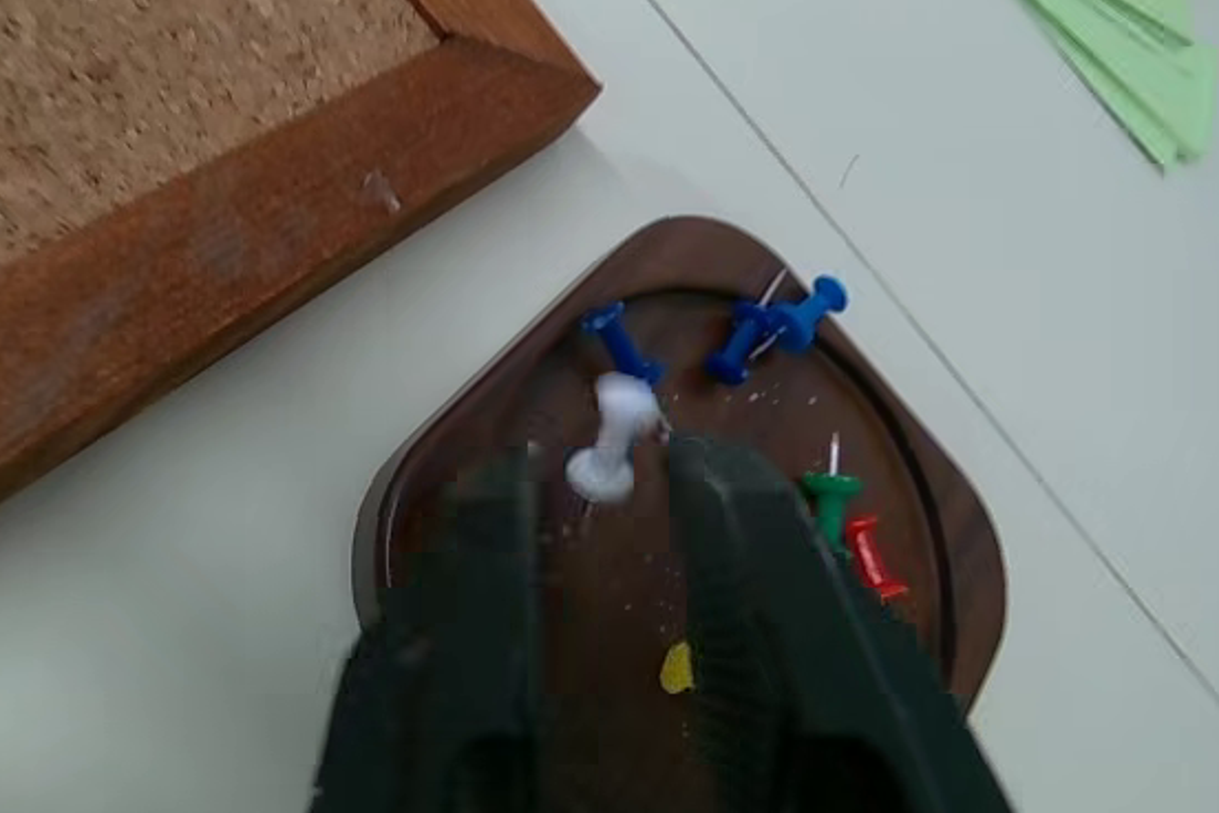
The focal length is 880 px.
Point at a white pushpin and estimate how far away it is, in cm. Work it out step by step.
Pixel: (610, 445)
Opposite edges: (593, 503), (640, 379)
Apparent size = sqrt((640 - 593)^2 + (503 - 379)^2) = 133 px
True size ≈ 2.1 cm
Distance = focal length * true size / apparent size = 880 * 2.1 / 133 = 13.9 cm
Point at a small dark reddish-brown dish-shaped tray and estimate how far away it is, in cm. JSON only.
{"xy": [937, 507], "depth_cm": 16.1}
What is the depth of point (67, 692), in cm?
10.2
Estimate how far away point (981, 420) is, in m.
0.195
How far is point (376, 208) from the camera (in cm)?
12.4
